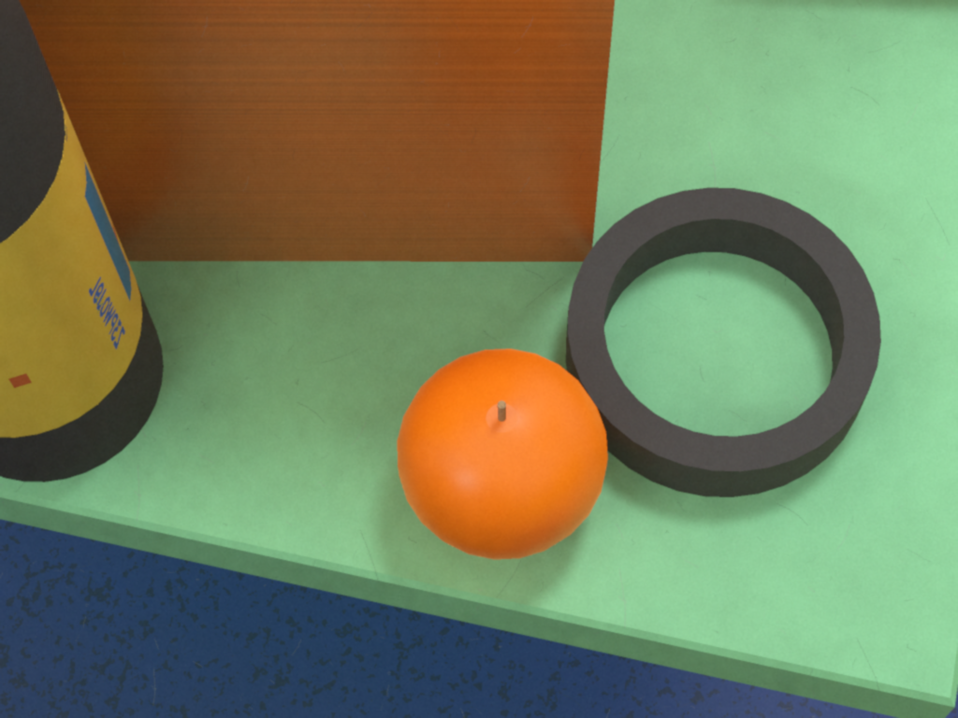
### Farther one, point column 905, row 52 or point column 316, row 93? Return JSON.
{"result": "point column 905, row 52"}

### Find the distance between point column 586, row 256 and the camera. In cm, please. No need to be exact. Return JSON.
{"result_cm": 63}

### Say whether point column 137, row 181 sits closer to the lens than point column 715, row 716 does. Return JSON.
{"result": true}

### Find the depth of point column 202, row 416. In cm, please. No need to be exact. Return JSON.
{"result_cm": 61}

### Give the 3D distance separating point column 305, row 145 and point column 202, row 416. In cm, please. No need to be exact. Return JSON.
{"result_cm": 10}

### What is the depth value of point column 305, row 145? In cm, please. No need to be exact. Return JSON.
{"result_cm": 56}

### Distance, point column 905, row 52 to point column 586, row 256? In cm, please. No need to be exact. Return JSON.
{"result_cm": 14}

